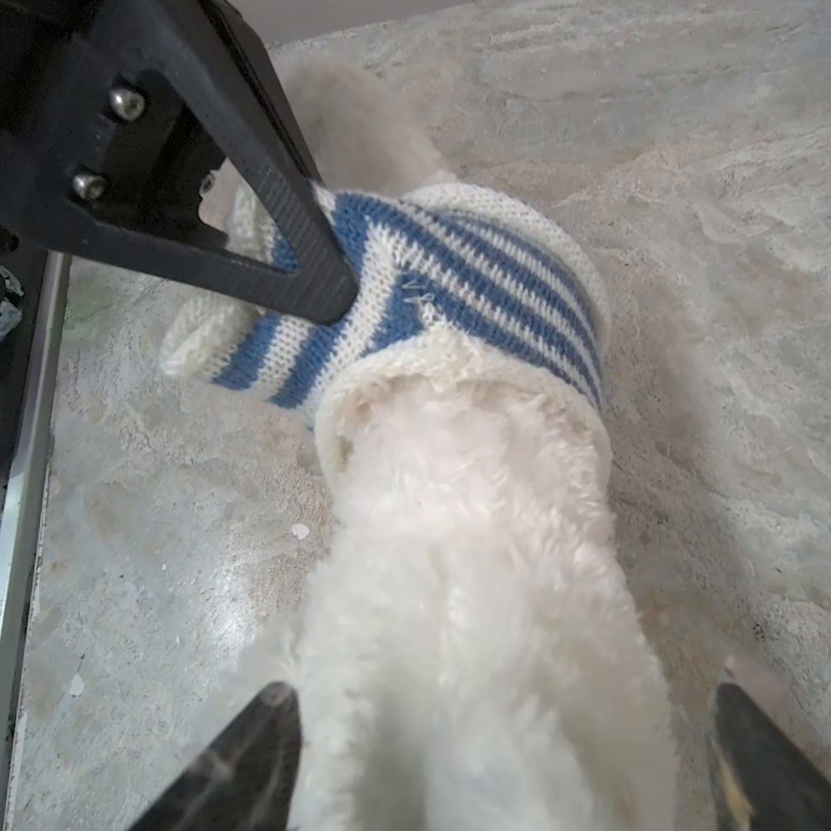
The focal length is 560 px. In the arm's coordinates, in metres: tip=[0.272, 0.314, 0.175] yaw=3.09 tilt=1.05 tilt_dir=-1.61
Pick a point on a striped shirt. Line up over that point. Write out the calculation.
Striped shirt: at (477, 292)
Going straight down, the gripper lands at: (492, 762)
Gap right in the image ≈ -0.001 m
Gap up in the image ≈ 0.089 m
Image right, in the arm's axes = (cos(yaw), sin(yaw)) = (cos(3.09), sin(3.09)) = (-0.999, 0.052)
Image up, in the arm's axes = (-sin(yaw), cos(yaw)) = (-0.052, -0.999)
Move = gap right × image right + gap up × image up = -0.001 × (-0.999, 0.052) + 0.089 × (-0.052, -0.999) = (-0.004, -0.089) m
Target = tip + move = (0.272, 0.314) + (-0.004, -0.089) = (0.268, 0.225) m
Distance to move = √((-0.004)² + (-0.089)²) = 0.089 m
Lined up to begin with (within 0.02 m)? 0.089 ≥ 0.02, so no
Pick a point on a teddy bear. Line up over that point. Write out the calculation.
Teddy bear: at (469, 551)
Going straight down, the gripper lands at: (492, 762)
Gap right in the image ≈ -0.003 m
Gap up in the image ≈ 0.031 m
Image right, in the arm's axes = (cos(yaw), sin(yaw)) = (cos(3.09), sin(3.09)) = (-0.999, 0.052)
Image up, in the arm's axes = (-sin(yaw), cos(yaw)) = (-0.052, -0.999)
Move = gap right × image right + gap up × image up = -0.003 × (-0.999, 0.052) + 0.031 × (-0.052, -0.999) = (0.001, -0.031) m
Target = tip + move = (0.272, 0.314) + (0.001, -0.031) = (0.273, 0.283) m
Distance to move = √(0.001² + (-0.031)²) = 0.031 m
Lined up to begin with (within 0.02 m)? 0.031 ≥ 0.02, so no
